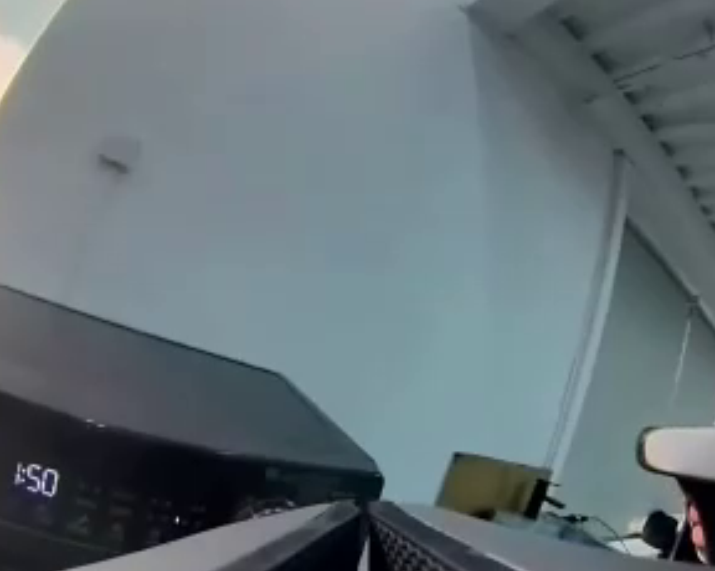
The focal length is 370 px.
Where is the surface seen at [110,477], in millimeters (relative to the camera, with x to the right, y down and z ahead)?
(-185, 139, 227)

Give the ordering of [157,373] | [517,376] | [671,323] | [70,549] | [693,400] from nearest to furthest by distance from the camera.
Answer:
[70,549] → [157,373] → [517,376] → [671,323] → [693,400]

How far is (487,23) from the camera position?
1.36m

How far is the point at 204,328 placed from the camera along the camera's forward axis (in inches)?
37.83

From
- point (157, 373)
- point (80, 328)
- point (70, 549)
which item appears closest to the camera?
point (70, 549)

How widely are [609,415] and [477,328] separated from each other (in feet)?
5.07

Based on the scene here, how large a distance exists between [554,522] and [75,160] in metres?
2.21

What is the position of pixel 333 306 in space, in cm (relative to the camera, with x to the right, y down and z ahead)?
(-7.1, 6.3, 111.0)

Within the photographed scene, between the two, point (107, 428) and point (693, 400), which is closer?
point (107, 428)

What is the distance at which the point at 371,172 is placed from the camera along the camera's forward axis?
115.8 centimetres

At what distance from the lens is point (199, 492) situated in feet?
0.83

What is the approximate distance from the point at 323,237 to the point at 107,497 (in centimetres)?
92.8

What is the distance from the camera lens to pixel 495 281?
53.93 inches

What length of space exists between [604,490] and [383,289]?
2.35 meters

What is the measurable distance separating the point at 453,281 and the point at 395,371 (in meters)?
0.38

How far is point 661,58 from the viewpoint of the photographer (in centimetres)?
131.1

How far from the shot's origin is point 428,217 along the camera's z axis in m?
1.24

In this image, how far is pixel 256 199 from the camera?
1.02 m

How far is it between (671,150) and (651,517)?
315.1 cm

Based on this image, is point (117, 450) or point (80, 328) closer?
point (117, 450)

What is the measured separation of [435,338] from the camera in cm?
126.0

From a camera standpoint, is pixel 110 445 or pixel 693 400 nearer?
pixel 110 445

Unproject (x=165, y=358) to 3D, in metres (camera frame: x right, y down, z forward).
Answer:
(-0.311, 0.114, 0.556)
